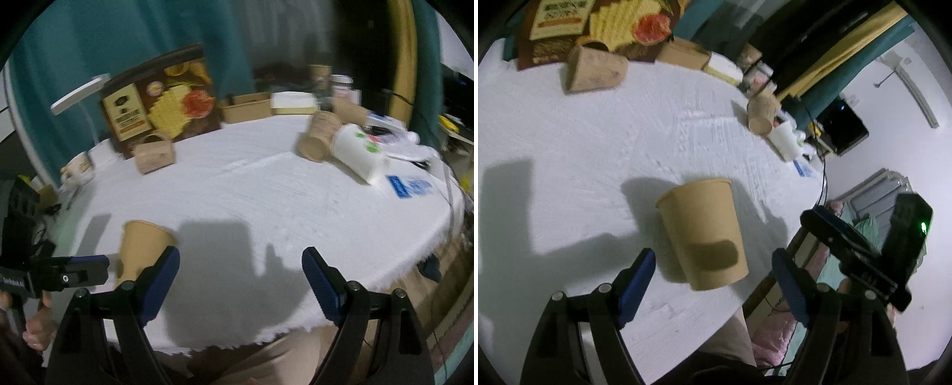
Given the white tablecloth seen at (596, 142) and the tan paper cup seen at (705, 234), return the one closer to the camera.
Closer: the tan paper cup
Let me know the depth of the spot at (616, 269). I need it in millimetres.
I'd estimate 131mm.
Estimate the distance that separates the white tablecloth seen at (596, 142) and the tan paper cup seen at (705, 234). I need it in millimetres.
Approximately 161mm.
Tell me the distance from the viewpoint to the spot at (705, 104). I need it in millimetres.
Approximately 338mm.
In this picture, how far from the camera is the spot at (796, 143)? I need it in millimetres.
It's 373mm away.
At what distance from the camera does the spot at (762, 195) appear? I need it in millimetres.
Around 294mm.
